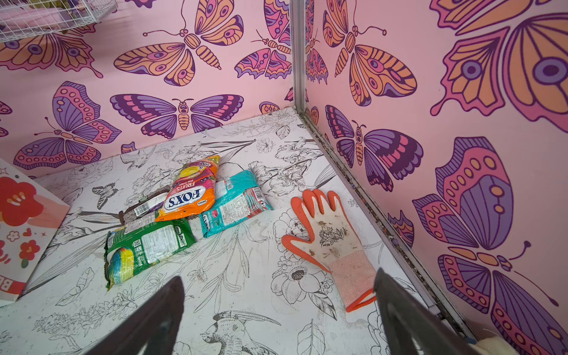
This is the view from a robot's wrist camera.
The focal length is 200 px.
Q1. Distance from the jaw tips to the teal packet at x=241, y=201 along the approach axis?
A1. 11.8 inches

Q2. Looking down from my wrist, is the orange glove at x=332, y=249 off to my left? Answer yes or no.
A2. no

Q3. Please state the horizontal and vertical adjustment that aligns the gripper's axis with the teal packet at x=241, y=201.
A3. 3.0 inches left; 6.3 inches down

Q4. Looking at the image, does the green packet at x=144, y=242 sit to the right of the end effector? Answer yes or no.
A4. no

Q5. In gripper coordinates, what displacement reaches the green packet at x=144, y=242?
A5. 10.3 inches left; 8.1 inches down; 9.4 inches forward

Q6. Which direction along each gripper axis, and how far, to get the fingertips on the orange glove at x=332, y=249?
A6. 3.9 inches right; 7.4 inches down; 7.8 inches forward

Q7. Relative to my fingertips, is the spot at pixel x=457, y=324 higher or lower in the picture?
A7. lower

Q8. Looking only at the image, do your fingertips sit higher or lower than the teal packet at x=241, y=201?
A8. lower

